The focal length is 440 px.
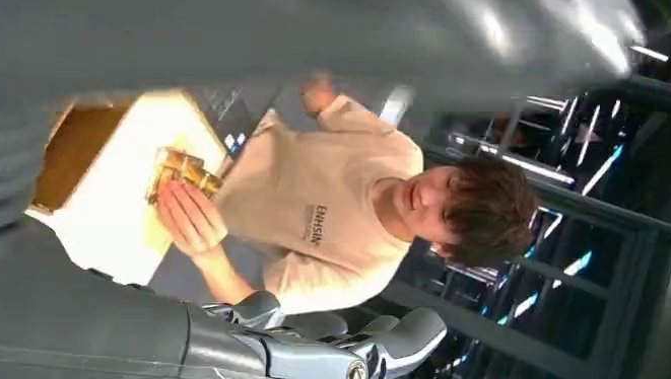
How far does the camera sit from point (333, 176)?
0.946m

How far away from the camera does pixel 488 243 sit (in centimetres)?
77.0

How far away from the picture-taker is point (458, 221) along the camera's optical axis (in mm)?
769

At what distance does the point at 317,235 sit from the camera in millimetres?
935

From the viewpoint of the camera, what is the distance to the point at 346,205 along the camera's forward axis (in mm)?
932

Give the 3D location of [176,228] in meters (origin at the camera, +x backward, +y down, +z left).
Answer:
(-0.657, 0.060, 0.242)

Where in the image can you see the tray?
[76, 149]

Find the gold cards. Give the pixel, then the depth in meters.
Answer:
[182,171], 0.653 meters

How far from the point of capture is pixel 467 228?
0.766 meters

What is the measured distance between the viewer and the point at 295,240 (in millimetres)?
945

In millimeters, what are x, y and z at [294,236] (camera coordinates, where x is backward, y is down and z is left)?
(-947, 103, 88)

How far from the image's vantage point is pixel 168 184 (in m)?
0.641
